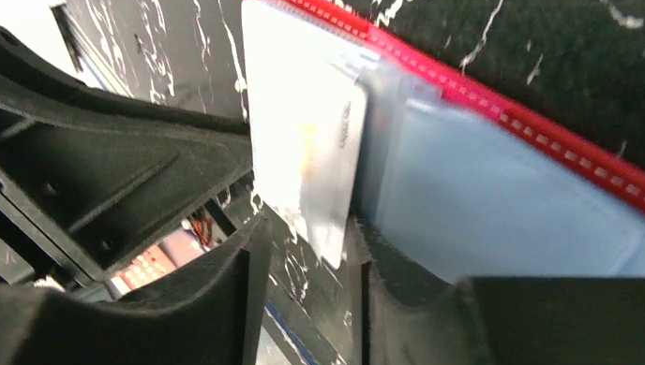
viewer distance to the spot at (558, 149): 8 cm
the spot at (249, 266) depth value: 11 cm
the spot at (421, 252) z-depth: 12 cm
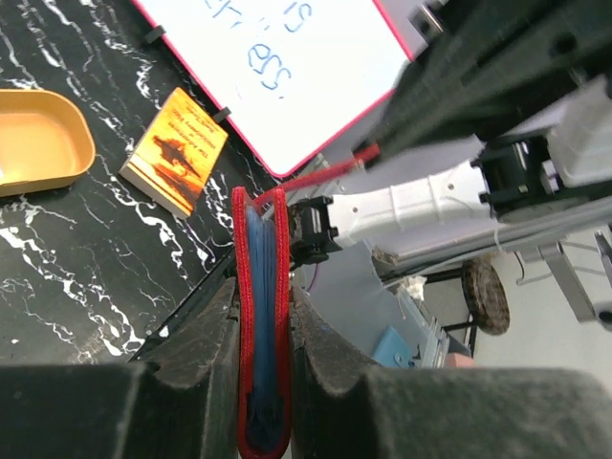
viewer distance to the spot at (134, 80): 58 cm
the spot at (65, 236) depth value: 44 cm
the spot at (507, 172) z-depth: 50 cm
